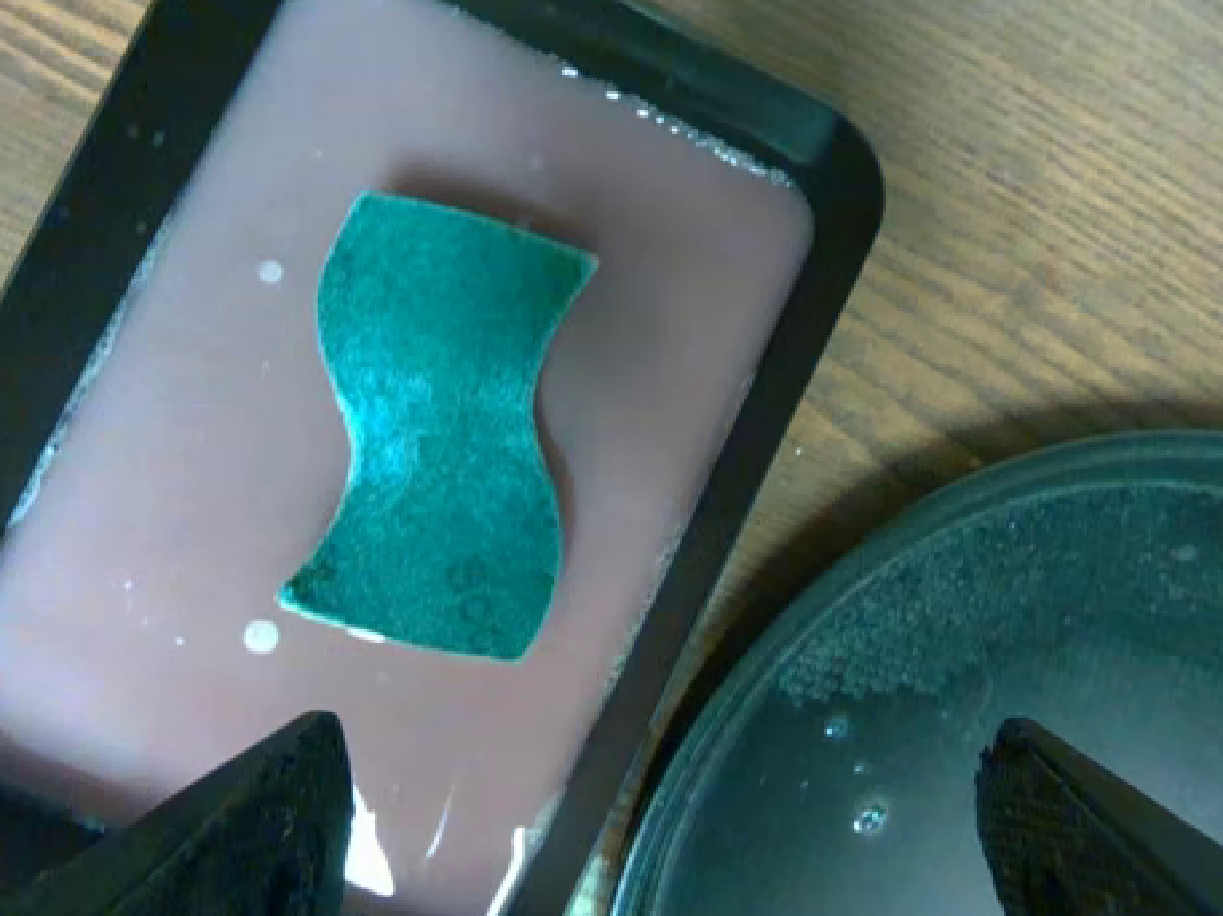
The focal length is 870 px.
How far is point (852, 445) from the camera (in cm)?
27.3
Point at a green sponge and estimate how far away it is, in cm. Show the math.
Location: (450, 287)
Endpoints: (411, 644), (468, 216)
Span in the image = √((468 − 411)² + (644 − 216)²) = 432 px
Physical span ≈ 11.1 cm
Distance from the camera = focal length × physical span / span in the image = 870 × 11.1 / 432 = 22.4 cm
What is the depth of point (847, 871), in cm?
27.0
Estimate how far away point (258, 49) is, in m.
0.246
